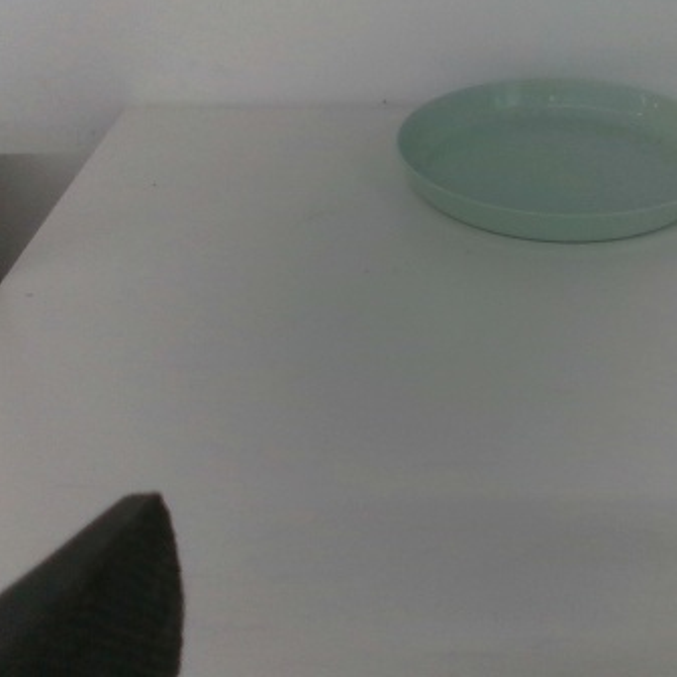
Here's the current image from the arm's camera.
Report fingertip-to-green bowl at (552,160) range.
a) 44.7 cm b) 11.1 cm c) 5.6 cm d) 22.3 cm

a)

